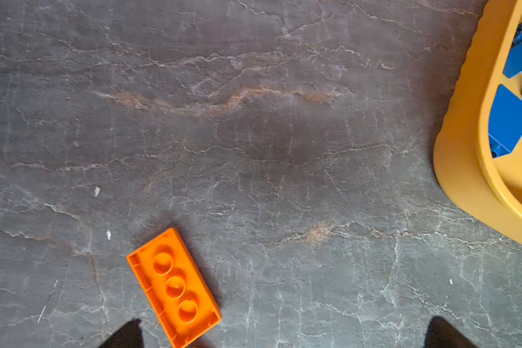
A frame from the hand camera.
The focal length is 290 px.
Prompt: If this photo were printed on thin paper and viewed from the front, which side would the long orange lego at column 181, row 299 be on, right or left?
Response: left

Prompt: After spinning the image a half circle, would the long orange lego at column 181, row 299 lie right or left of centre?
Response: right

